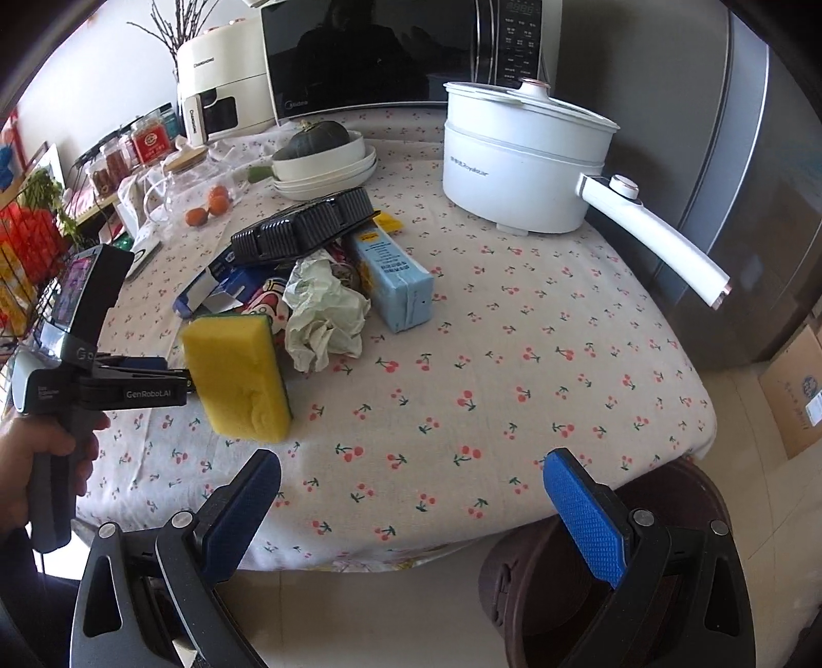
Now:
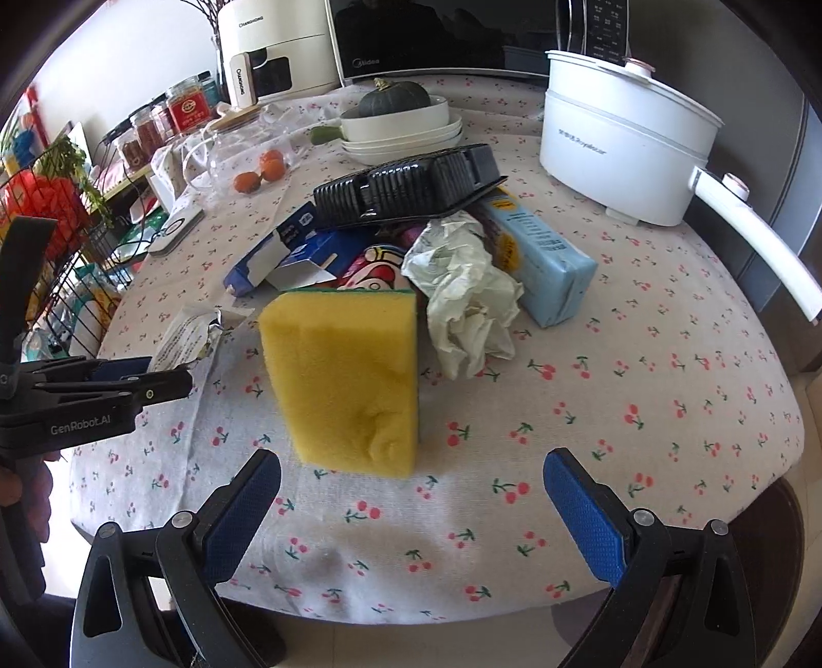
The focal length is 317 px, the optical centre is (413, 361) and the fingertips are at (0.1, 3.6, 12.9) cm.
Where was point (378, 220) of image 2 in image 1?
[270, 260]
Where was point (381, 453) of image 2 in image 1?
[258, 423]
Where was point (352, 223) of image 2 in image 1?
[255, 262]
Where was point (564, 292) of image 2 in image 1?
[402, 304]
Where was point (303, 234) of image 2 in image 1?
[229, 269]
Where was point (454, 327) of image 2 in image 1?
[303, 336]
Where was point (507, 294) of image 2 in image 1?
[352, 309]
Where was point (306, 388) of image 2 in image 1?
[208, 381]
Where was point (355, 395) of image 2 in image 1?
[235, 383]
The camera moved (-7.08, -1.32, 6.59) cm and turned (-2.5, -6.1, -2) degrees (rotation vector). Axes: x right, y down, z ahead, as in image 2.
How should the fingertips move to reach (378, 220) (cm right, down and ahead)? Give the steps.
Match in image 1: (270, 260)
Lens distortion: too large to triangulate
Depth ≈ 18.1 cm
Right of the camera ≈ -2.1 cm
Down from the camera ≈ -8.7 cm
From the fingertips = (right, down, depth) - fingertips = (-2.1, -8.7, 18.1) - (0.1, 3.6, 12.9) = (-2.2, -12.3, 5.2) cm
Would the fingertips close on that exact spot? no
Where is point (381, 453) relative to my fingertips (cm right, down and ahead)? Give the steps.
Match in image 1: (258, 423)
Lens distortion: too large to triangulate
Depth ≈ 14.3 cm
Right of the camera ≈ -1.5 cm
Down from the camera ≈ 4.3 cm
From the fingertips = (right, down, depth) - fingertips = (-1.5, 4.3, 14.3) - (0.1, 3.6, 12.9) = (-1.6, 0.7, 1.4) cm
Would the fingertips close on that exact spot? maybe
